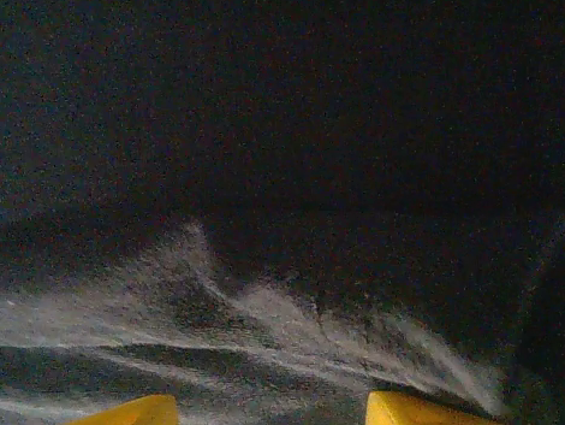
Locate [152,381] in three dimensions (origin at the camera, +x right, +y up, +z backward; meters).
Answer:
(-0.033, -0.043, -0.117)

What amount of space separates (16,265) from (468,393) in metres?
0.104

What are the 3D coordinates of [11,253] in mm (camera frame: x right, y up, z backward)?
(-67, -10, -113)

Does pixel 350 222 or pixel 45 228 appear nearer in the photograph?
pixel 350 222

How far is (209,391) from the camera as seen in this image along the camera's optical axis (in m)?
0.113

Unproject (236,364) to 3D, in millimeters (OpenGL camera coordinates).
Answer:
(-11, -37, -112)

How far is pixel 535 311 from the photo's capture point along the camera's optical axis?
8.1 centimetres

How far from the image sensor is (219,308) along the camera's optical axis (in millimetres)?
100

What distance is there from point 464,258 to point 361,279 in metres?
0.018

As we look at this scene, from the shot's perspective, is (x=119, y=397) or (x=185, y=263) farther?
(x=119, y=397)

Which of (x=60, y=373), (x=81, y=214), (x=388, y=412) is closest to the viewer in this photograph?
(x=388, y=412)

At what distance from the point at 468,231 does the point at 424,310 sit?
1.6cm

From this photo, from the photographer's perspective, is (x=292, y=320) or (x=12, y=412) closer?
(x=292, y=320)

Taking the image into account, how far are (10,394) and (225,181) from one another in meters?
0.101

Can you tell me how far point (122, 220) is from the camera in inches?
4.17

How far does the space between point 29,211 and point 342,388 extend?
8.4 centimetres

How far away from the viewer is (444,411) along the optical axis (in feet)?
0.256

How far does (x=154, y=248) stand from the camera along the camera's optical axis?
10.2cm

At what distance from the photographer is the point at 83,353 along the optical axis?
0.124 m

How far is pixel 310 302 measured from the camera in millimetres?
90

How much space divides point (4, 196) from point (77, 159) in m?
0.026

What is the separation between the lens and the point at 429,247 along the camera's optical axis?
3.35 inches

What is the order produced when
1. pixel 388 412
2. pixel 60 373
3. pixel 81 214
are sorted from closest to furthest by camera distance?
pixel 388 412, pixel 81 214, pixel 60 373
